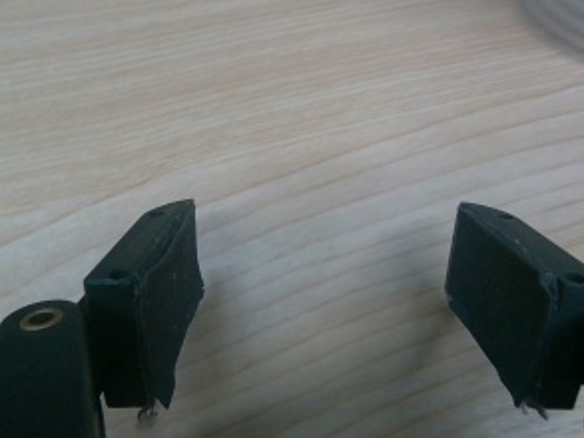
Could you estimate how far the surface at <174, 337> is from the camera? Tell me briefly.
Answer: Somewhere near 78 mm.
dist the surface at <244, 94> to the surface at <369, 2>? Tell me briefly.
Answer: ~64 mm
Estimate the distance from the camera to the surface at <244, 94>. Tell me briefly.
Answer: About 138 mm from the camera.
